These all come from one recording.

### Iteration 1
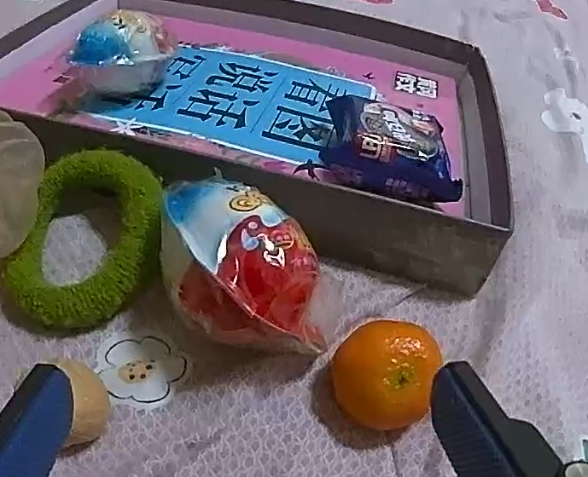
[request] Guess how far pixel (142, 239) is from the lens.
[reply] Approximately 19.3 cm.

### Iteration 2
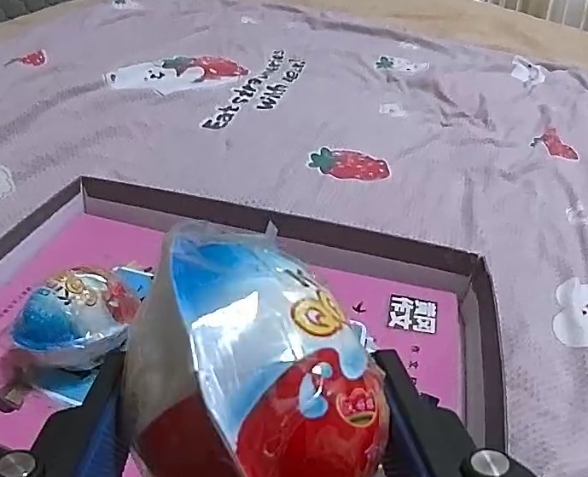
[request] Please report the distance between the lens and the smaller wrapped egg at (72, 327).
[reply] Approximately 23.4 cm.
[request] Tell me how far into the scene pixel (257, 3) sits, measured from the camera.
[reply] Approximately 95.1 cm.
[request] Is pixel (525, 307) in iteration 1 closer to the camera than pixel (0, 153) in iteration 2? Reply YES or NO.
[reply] YES.
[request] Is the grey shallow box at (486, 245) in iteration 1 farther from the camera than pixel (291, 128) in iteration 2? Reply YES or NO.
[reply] NO.

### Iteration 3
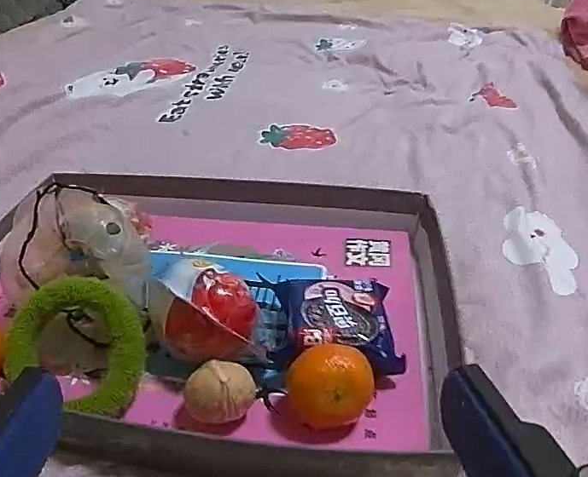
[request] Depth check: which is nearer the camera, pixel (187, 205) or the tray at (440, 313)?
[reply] The tray at (440, 313).
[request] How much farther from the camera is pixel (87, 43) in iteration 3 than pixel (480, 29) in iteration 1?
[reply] 28.2 cm.
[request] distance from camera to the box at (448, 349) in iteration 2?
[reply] Approximately 29.9 cm.
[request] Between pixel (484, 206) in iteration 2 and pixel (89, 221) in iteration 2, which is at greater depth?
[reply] Pixel (484, 206) in iteration 2.
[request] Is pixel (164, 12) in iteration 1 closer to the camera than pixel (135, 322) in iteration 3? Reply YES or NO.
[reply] NO.
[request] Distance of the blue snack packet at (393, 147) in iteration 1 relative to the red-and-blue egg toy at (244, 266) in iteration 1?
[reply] Approximately 11.1 cm.
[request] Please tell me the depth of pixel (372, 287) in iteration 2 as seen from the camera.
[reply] Approximately 34.4 cm.
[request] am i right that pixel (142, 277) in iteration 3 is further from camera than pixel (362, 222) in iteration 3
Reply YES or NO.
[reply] NO.
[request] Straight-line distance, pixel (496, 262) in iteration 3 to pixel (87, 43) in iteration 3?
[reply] Approximately 70.8 cm.
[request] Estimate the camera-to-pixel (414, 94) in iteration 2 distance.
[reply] Approximately 64.7 cm.
